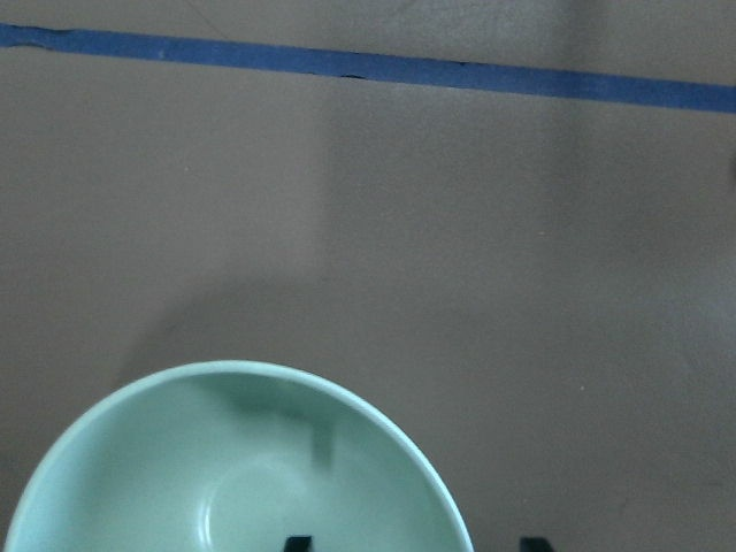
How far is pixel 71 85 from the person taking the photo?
21.1 cm

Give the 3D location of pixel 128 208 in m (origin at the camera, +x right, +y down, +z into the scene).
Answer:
(-0.094, -0.026, 0.208)

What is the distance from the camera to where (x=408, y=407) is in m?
0.199

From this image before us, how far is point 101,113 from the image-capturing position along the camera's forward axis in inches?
8.26

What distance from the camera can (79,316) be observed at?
209 millimetres

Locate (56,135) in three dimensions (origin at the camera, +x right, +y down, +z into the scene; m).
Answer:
(-0.124, -0.055, 0.211)

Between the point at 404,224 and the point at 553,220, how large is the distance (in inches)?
2.16

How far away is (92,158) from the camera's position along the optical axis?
210mm

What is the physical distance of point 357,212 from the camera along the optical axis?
20.2 cm

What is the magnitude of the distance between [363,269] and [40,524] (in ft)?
0.425

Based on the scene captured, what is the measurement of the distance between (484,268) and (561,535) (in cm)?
10.1

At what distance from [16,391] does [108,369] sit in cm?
3.9

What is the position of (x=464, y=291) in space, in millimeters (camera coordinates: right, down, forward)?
(35, 6, 198)

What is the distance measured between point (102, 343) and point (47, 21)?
0.431 ft

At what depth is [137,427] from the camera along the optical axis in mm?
167

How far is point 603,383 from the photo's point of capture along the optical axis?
7.62 inches

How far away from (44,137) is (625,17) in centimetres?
22.8

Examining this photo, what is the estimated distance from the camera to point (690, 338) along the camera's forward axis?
0.628ft
